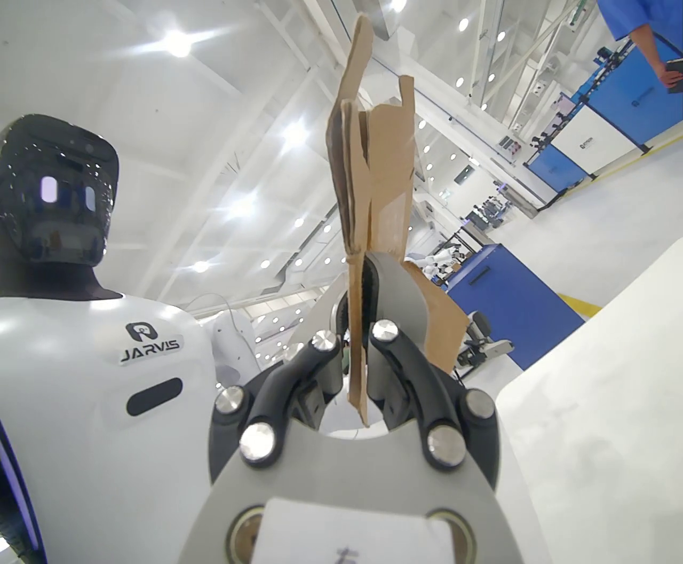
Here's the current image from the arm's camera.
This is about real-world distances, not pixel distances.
Can you measure the spot at <303, 177> to the spot at <358, 383>?
=> About 5.277 metres
Can you measure the spot at <174, 461> to the spot at <627, 129>?
=> About 5.626 metres
Can you measure the spot at <106, 363> to the spot at <177, 501>?
=> About 0.169 metres
Compute the depth of the spot at <174, 461> in camera coordinates.
=> About 0.269 metres
Measure how much further back the spot at <317, 258> is relative to the spot at <177, 501>.
=> About 6.855 metres
